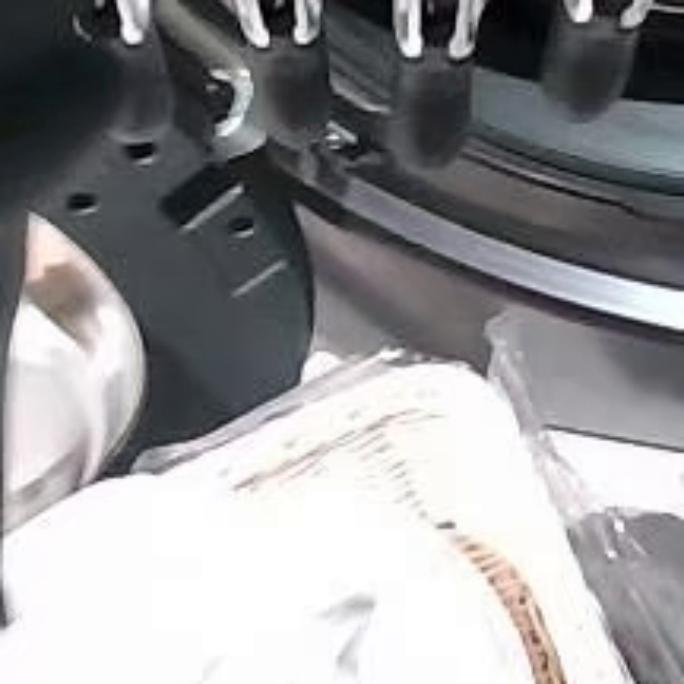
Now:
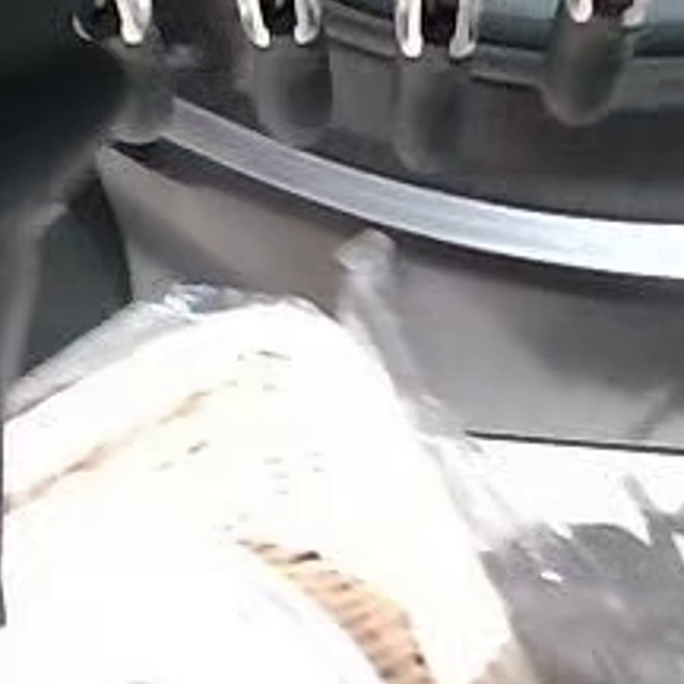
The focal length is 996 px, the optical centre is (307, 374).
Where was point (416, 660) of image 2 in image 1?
[527, 649]
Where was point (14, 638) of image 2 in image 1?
[245, 615]
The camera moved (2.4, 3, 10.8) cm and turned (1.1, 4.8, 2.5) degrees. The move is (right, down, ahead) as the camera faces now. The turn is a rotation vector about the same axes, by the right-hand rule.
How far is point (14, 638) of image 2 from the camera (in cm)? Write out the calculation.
Same point in image 1: (245, 615)
Lens distortion: small
Without the rotation = (245, 615) rotated by (-1.1, -4.8, -2.5) degrees = (171, 642)
Shift in x = 171 − 14 = 157 px
Pixels from centre = 171 − 307 = -136 px
Depth = (focal length × move right − pixels from centre × move ahead) ÷ shift = (996 × 2.4 − (-136) × 10.8) ÷ 157 = (2390.4 − (-1468.8)) ÷ 157 = 3859.2 ÷ 157 = 24.6 cm
